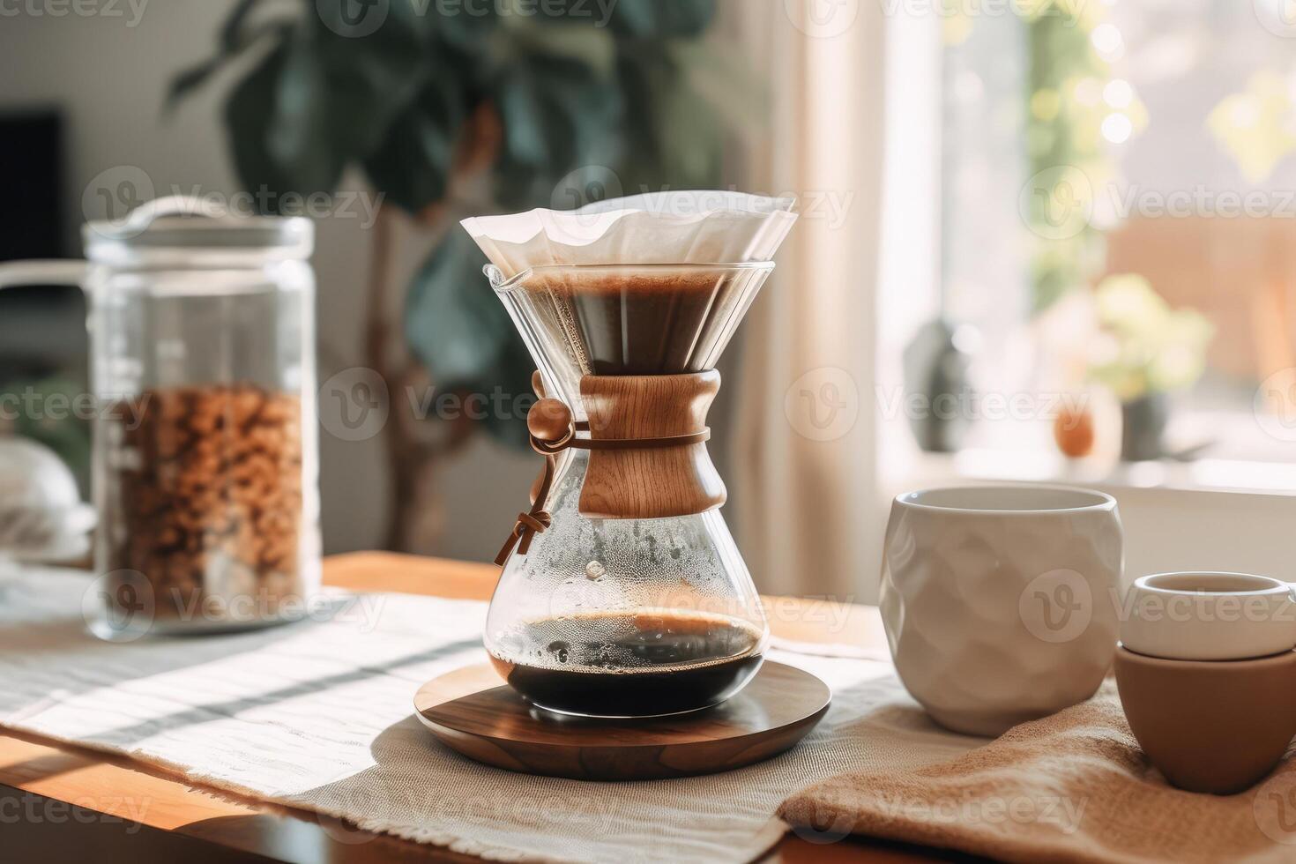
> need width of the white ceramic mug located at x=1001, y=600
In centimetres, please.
11.6
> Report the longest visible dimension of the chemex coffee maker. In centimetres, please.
23.0
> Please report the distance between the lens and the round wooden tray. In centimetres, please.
84.5
